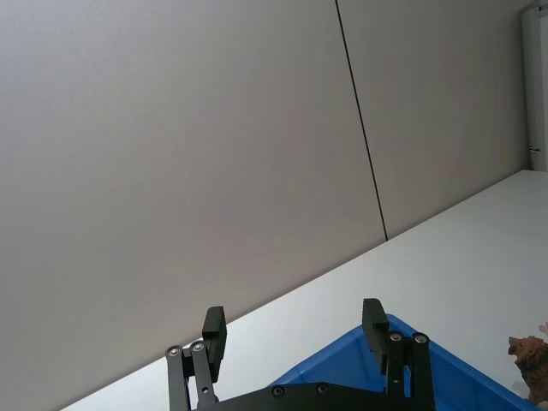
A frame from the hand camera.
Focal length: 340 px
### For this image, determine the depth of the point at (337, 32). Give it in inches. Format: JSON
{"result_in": 22.5}

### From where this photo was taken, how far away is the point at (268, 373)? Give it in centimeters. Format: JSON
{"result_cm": 44.6}

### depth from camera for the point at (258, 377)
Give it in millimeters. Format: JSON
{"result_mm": 445}

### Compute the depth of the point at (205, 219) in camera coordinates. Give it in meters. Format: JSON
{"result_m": 0.535}

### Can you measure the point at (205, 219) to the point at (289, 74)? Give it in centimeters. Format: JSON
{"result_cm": 27.2}

